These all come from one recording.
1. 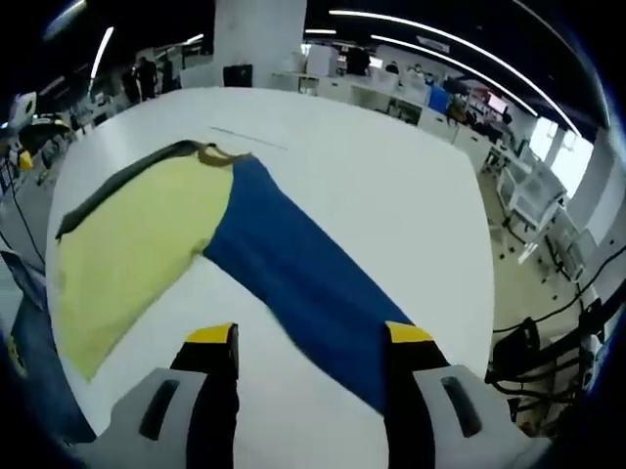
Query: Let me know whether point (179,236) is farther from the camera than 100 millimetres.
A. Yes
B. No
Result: A.
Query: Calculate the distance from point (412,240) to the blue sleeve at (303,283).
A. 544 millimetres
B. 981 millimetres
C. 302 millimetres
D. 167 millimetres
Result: D.
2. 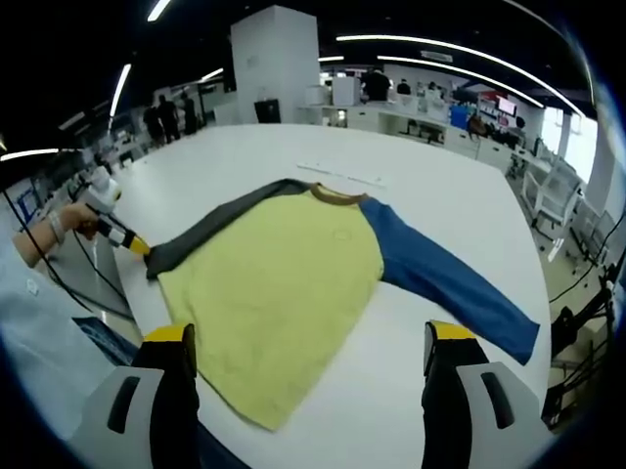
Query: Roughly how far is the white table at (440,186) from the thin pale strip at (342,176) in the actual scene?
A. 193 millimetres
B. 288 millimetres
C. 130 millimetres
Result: B.
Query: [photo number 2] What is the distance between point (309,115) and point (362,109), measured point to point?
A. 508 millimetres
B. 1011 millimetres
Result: B.
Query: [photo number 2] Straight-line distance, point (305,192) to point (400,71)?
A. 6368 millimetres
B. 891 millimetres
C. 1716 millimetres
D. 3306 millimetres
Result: A.
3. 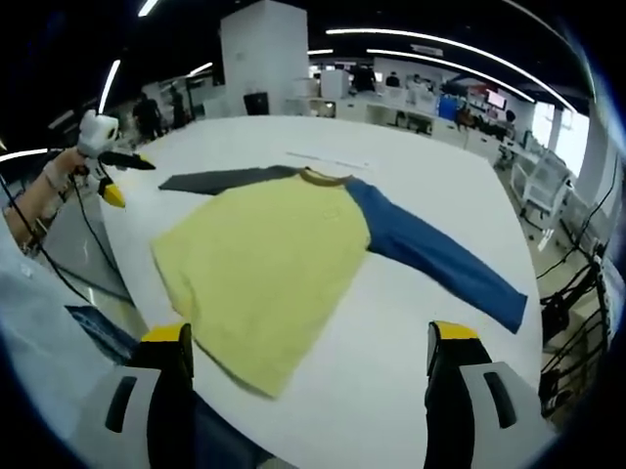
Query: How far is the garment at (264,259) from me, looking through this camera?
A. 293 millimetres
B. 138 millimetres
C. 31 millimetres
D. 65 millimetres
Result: A.
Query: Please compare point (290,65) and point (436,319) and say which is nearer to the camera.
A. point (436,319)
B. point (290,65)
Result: A.
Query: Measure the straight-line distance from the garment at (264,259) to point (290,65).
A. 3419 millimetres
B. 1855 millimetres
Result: A.
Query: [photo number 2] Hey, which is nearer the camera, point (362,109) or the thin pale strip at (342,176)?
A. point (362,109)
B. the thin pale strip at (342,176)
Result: B.
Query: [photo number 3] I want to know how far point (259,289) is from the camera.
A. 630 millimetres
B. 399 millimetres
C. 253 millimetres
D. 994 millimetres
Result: C.
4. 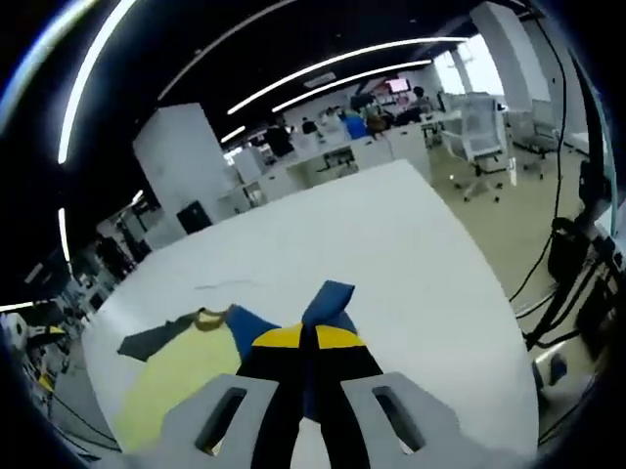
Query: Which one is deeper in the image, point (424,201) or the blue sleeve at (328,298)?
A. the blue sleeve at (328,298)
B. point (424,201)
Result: B.
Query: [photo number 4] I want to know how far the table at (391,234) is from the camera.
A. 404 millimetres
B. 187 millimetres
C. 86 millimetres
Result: A.
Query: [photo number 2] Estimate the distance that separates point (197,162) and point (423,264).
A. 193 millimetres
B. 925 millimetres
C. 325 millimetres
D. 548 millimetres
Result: B.
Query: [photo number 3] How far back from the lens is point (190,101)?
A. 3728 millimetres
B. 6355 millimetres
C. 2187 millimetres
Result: A.
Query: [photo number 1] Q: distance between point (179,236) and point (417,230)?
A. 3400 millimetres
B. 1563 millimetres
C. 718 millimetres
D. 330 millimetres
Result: D.
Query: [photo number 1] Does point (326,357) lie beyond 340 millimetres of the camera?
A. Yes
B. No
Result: B.
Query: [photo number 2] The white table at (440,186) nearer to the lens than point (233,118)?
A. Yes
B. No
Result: A.
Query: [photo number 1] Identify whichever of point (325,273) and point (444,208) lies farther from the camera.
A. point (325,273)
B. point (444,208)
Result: B.
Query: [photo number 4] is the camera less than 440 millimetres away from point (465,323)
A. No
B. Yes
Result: B.
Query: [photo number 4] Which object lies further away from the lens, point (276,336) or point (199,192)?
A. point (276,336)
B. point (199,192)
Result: B.
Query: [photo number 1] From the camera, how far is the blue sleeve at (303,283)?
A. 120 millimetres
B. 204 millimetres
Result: B.
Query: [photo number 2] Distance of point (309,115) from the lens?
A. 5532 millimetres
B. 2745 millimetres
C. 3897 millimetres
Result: B.
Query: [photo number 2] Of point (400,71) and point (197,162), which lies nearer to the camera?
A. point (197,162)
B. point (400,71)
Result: A.
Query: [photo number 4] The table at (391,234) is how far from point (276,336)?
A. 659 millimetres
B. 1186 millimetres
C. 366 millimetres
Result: C.
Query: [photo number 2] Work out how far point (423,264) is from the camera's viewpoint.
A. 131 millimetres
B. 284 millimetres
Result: B.
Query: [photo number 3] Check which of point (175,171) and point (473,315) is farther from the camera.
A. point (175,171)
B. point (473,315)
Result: A.
